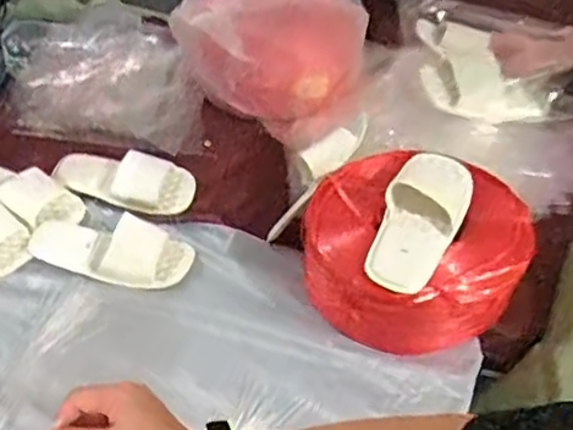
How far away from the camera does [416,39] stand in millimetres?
1283

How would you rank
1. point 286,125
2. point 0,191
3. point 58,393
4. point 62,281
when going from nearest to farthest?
1. point 58,393
2. point 62,281
3. point 0,191
4. point 286,125

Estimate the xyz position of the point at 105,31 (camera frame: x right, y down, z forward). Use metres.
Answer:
(-0.341, -0.344, 1.345)

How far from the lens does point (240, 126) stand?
1.27 metres

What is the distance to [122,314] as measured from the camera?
0.96 meters

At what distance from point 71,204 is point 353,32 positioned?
1.879ft

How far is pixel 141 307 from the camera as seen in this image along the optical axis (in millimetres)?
985

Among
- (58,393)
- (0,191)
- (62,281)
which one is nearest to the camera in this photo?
(58,393)

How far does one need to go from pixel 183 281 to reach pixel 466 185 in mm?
414

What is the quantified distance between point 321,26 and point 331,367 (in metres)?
0.61

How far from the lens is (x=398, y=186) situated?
3.031 ft

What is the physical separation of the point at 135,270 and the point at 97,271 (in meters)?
0.06

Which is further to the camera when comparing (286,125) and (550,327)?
(286,125)

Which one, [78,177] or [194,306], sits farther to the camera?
[78,177]

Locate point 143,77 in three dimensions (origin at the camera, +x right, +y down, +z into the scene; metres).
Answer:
(-0.270, -0.256, 1.340)

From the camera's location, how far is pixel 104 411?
1.850 feet

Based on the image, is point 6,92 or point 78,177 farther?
point 6,92

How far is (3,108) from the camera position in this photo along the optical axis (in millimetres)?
1251

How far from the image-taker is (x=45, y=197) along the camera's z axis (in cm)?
113.3

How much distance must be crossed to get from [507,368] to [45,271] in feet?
2.21

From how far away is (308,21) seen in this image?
3.985ft

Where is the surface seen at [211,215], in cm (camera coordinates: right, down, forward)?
(-12.1, 0.2, 114.1)

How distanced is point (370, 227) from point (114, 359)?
384mm
